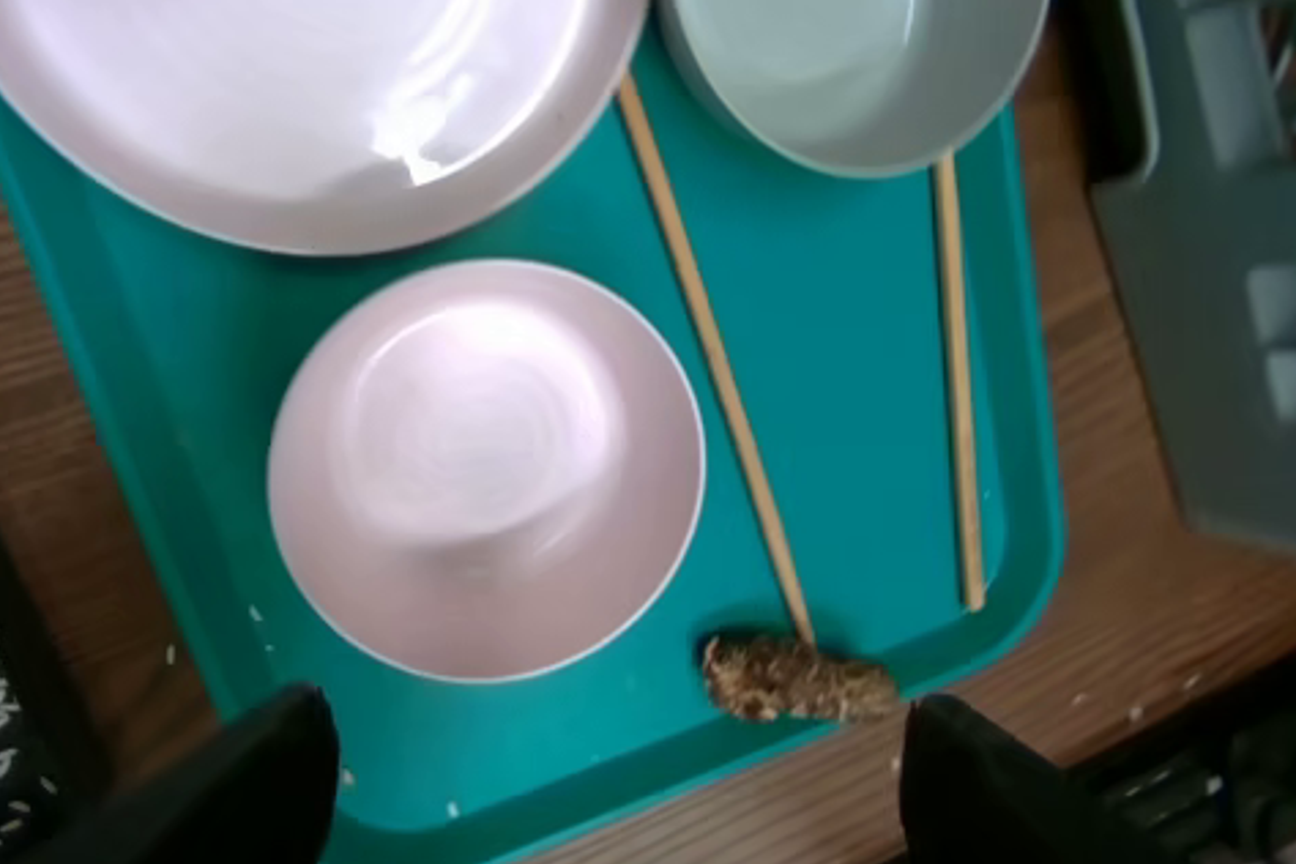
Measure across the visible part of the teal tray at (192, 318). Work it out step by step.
Physical size ≈ 17.6 cm
Edges: (119, 477), (668, 257)
Size in pixels = sqrt((668 - 119)^2 + (477 - 257)^2) = 591 px
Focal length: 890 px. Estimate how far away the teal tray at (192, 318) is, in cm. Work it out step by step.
Distance from the camera = focal length * physical size / size in pixels = 890 * 17.6 / 591 = 26.5 cm
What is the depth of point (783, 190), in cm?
29.5
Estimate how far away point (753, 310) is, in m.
0.301
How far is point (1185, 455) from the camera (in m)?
0.354
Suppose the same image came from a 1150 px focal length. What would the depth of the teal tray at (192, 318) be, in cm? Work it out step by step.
Distance from the camera = focal length * physical size / size in pixels = 1150 * 17.6 / 591 = 34.2 cm
